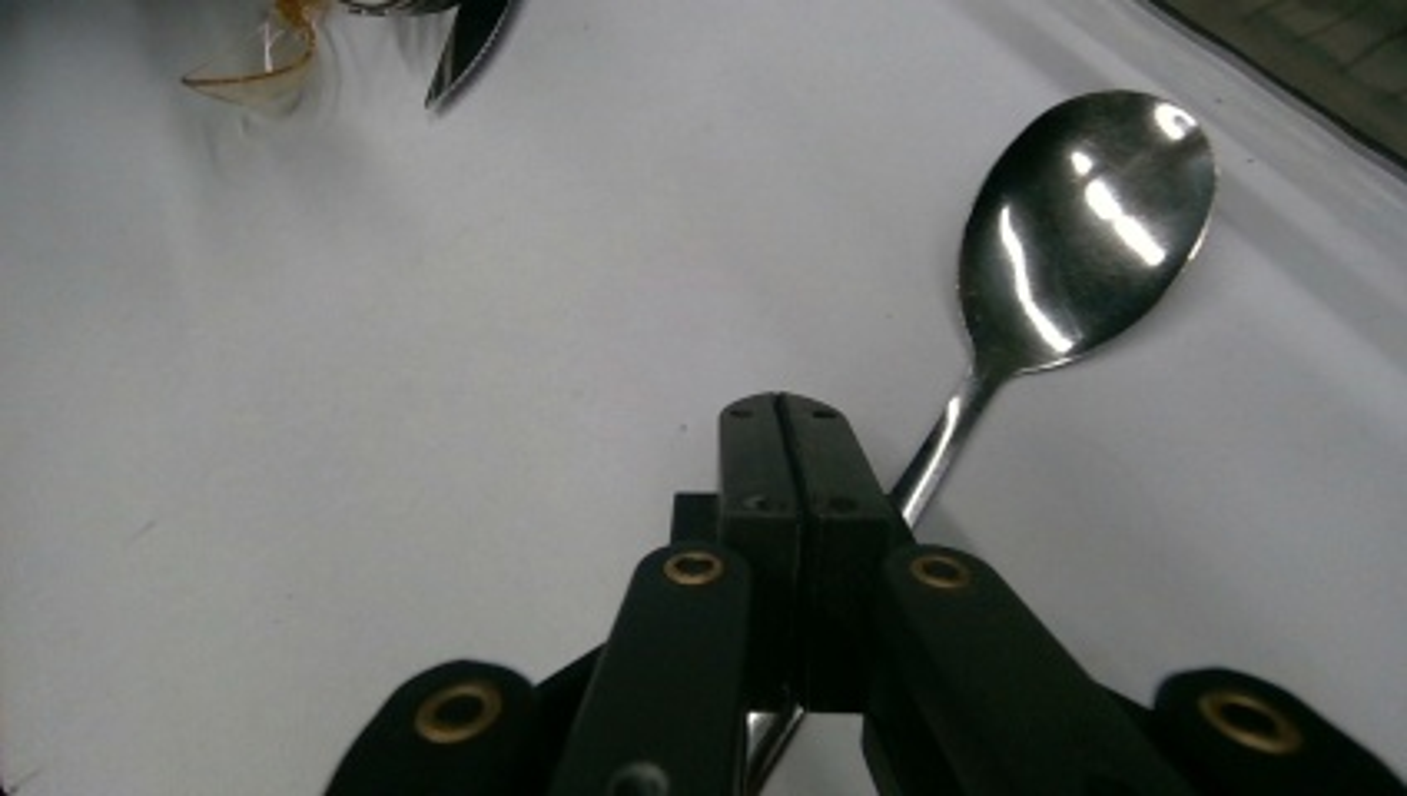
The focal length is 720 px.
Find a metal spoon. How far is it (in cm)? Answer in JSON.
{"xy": [1093, 210], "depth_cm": 11.9}
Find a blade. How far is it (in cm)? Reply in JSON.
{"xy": [462, 64], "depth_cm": 18.2}
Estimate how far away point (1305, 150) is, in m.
0.13
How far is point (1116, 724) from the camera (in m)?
0.05
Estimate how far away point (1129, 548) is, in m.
0.11
